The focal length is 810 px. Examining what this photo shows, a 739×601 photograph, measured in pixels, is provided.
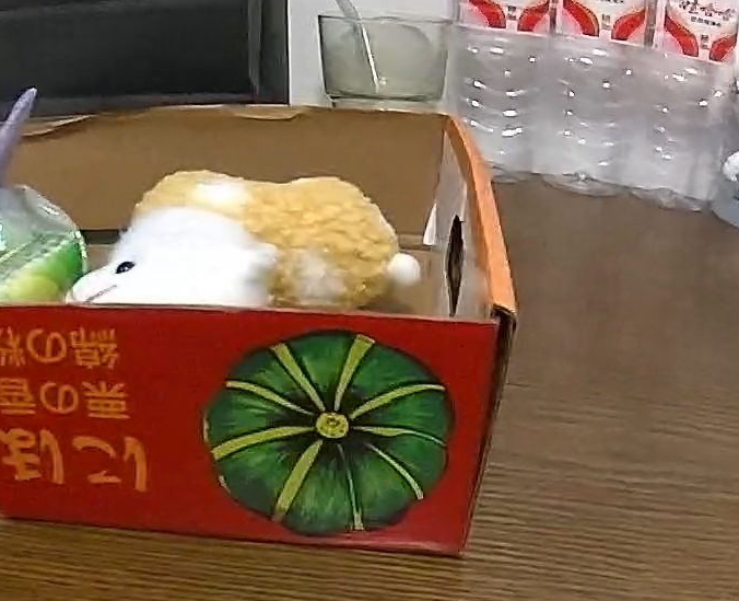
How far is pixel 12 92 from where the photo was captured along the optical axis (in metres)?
0.49

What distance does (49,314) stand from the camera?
0.18 m

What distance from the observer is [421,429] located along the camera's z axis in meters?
0.19

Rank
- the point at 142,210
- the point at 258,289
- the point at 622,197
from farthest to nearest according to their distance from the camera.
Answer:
the point at 622,197
the point at 142,210
the point at 258,289

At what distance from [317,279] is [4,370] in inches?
5.52

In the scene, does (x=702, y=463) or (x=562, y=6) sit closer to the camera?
(x=702, y=463)

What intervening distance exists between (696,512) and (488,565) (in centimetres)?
7.7

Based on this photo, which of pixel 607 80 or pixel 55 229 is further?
pixel 607 80

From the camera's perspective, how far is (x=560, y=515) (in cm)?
22.9

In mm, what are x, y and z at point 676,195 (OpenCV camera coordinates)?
(217, -83, 551)

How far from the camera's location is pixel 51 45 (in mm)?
473

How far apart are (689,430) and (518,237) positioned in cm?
19.3

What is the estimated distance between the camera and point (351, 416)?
0.19 meters

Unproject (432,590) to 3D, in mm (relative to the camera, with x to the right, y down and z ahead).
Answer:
(17, 73, 198)

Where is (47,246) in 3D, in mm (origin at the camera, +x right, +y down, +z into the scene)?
(-110, -22, 269)

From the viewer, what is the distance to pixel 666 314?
37.2cm

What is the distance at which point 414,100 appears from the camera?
521mm

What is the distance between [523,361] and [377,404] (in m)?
0.14

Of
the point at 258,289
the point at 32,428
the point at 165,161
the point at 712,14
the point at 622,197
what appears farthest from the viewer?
the point at 622,197

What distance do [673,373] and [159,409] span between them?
0.715ft

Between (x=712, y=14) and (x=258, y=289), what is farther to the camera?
(x=712, y=14)

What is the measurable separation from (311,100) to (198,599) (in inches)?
17.87

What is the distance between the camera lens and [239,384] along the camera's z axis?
186 mm
